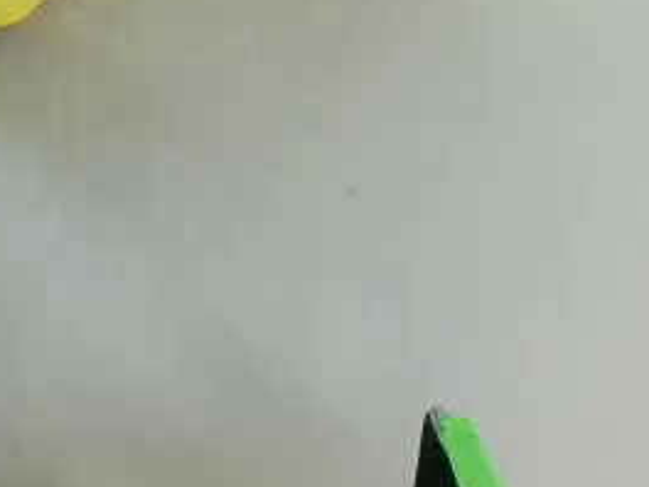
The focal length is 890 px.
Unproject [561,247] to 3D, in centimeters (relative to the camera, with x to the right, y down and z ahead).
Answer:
(8.0, 0.2, 29.5)

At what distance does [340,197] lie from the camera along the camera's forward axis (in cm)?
27.3

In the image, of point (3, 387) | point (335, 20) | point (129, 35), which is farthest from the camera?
point (335, 20)

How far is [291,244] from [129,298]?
51 mm

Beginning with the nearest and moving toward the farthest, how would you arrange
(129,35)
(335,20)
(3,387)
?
(3,387) → (129,35) → (335,20)

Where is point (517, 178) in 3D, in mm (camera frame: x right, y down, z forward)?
(64, -21, 292)

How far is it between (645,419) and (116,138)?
0.20 m

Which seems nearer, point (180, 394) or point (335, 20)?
point (180, 394)

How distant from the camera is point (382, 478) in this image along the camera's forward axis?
0.27 metres

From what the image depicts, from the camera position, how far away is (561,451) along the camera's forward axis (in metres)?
0.29

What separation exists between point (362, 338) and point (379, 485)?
0.05 metres

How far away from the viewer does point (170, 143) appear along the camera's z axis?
25.8 cm

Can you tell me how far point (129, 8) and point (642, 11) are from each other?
191mm

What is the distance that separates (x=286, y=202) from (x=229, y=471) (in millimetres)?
81

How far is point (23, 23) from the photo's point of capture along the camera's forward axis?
0.25 meters

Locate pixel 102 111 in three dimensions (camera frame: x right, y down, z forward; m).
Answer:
(-0.064, -0.038, 0.253)

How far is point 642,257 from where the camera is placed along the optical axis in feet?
1.00

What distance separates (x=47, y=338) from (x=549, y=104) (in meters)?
0.18

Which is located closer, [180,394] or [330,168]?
[180,394]

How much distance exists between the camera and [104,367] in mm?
246

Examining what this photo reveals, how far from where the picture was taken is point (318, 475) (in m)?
0.26

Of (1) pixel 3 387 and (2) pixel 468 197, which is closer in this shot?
(1) pixel 3 387

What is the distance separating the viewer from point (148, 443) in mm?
248
